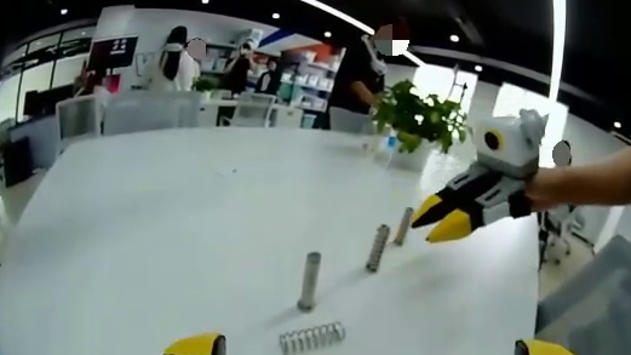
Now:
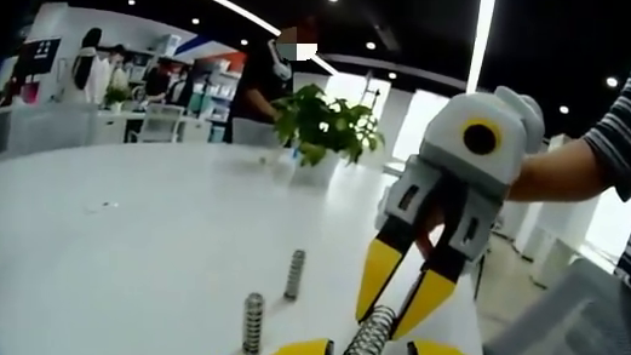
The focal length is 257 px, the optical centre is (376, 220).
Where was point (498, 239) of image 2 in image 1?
[578, 240]
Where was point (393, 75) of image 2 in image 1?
[479, 68]
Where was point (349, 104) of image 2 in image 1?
[440, 99]
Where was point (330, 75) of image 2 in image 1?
[417, 67]
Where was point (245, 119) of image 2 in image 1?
[341, 108]
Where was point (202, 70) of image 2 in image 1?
[290, 62]
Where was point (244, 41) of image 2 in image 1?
[327, 34]
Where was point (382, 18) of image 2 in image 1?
[462, 12]
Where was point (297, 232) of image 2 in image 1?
[400, 203]
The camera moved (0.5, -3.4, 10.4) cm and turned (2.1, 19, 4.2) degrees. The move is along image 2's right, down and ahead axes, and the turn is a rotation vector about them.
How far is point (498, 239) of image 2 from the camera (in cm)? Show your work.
Same point in image 1: (578, 240)
Lens distortion: too large to triangulate
Depth by eye: about 511.7 cm
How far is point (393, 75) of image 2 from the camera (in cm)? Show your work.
Same point in image 1: (479, 68)
Lens distortion: too large to triangulate
Depth by eye: about 474.6 cm
